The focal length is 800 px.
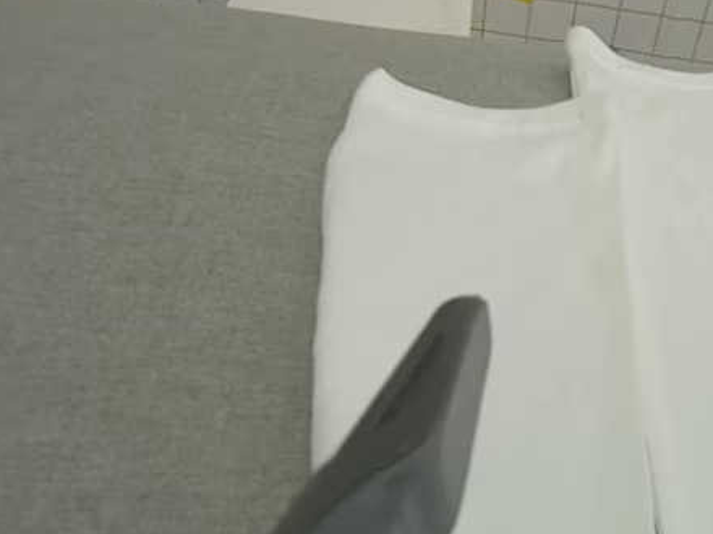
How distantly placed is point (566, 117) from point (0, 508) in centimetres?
23.5

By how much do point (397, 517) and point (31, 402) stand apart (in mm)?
189

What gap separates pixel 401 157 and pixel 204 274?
85 millimetres

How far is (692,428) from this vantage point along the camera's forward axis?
0.218 metres

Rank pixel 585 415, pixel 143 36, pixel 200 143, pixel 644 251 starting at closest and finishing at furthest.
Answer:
pixel 585 415 < pixel 644 251 < pixel 200 143 < pixel 143 36

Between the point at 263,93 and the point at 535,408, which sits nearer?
the point at 535,408

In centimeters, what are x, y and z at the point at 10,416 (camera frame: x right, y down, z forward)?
(-8.8, 4.0, 24.6)

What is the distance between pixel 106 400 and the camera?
0.247m

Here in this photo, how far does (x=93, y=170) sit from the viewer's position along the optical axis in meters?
0.316

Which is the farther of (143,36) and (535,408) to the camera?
(143,36)

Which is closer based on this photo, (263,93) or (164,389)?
(164,389)

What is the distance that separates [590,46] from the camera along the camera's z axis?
35.2 centimetres

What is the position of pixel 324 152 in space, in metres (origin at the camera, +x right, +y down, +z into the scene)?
(-0.011, -0.044, 0.320)

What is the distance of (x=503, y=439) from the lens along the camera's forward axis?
8.83 inches

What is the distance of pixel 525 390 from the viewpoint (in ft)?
0.772

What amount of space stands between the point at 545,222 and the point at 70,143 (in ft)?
0.570

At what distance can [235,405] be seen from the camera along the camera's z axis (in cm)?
24.2

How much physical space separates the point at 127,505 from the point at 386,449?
153 millimetres

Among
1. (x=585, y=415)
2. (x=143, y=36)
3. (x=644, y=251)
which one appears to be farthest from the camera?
(x=143, y=36)

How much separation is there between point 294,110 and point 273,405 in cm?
14.2

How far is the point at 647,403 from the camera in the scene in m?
0.226

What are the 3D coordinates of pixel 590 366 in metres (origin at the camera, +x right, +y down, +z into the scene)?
(0.070, 0.031, 0.238)

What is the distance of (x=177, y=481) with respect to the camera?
0.228 metres
